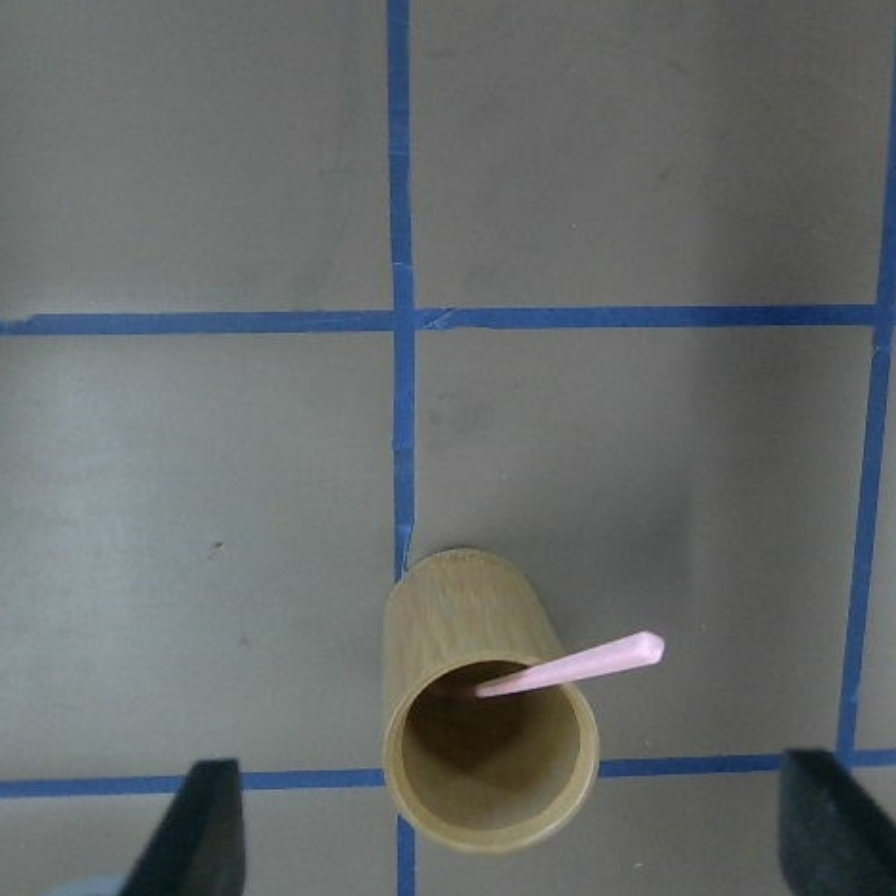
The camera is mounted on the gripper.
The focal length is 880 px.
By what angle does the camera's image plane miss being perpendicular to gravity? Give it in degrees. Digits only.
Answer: 12
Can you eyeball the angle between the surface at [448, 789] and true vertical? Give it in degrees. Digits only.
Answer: 0
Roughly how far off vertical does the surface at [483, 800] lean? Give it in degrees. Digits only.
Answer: 0
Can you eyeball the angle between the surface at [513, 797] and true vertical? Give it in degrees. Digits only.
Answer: 1
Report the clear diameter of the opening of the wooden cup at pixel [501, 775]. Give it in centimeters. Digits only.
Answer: 7.6
